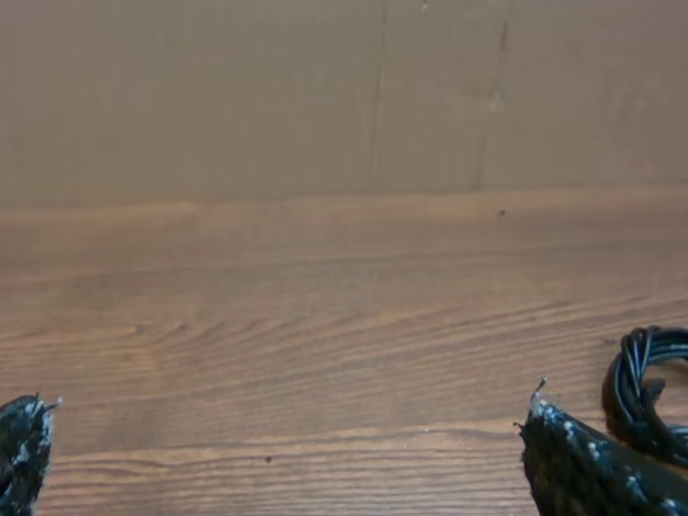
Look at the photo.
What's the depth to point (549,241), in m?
Maybe 0.542 meters.

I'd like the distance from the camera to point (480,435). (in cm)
Point (480,435) sits about 31.3 centimeters away.

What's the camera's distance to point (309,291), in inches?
17.2 inches or so.

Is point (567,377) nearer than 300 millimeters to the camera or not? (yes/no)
no

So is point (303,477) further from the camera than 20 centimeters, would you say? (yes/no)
yes

